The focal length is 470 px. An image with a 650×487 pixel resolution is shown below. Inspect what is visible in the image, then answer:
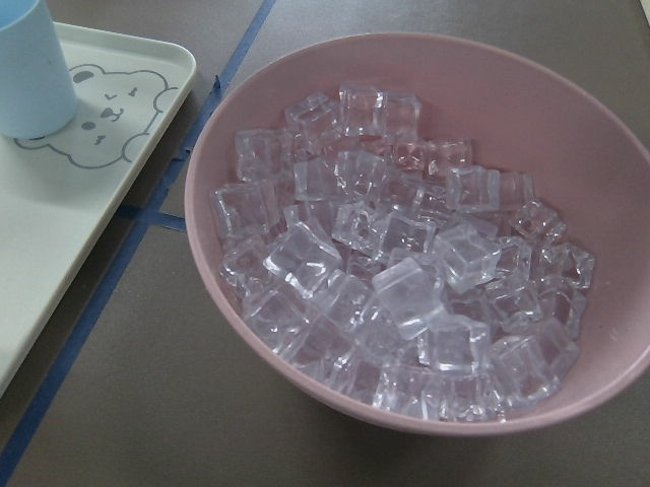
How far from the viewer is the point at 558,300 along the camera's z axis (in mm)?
214

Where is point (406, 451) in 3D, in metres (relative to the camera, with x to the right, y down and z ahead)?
(0.039, 0.099, 0.227)

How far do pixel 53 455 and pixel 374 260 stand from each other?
0.578 feet

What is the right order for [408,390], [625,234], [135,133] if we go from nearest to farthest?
[408,390]
[625,234]
[135,133]

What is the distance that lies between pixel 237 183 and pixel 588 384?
0.169m

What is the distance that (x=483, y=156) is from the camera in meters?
0.272

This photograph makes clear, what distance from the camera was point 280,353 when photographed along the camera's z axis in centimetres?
17.8

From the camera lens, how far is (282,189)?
0.236 meters

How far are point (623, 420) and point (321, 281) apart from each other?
0.572 ft

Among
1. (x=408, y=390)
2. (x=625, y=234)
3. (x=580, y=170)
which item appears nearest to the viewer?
(x=408, y=390)

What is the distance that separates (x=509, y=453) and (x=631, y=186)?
0.454ft

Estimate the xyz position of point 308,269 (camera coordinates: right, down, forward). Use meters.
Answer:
(-0.007, 0.010, 0.204)

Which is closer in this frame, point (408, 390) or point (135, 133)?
point (408, 390)

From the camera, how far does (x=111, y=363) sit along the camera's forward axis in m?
0.245

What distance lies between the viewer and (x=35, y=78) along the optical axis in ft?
0.969

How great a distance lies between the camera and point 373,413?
15.0cm

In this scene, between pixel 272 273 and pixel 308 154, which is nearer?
pixel 272 273

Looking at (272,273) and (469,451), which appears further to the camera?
(469,451)

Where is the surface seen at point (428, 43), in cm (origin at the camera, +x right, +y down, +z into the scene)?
(5.4, -10.7, 24.8)

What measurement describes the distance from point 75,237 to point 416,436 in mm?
225

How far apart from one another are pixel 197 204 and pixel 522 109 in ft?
0.578

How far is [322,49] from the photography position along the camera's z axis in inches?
9.53

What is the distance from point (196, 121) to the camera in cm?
34.2
